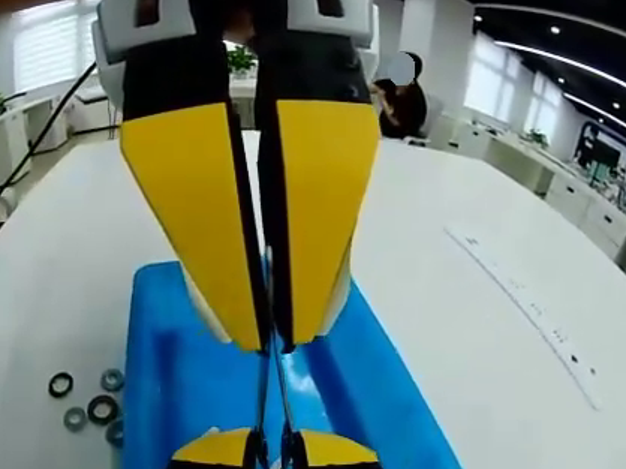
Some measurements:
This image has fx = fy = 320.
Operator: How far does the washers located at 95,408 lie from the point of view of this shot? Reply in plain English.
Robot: It's roughly 124 millimeters from the lens.
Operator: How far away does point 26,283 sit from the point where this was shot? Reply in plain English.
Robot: It's 190 millimeters away.
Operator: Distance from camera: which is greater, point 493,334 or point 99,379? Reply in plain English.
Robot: Point 493,334 is the farther one.
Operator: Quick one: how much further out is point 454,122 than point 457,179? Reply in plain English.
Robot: Roughly 2504 millimeters.
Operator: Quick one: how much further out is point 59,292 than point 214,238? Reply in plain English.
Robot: About 139 millimeters.
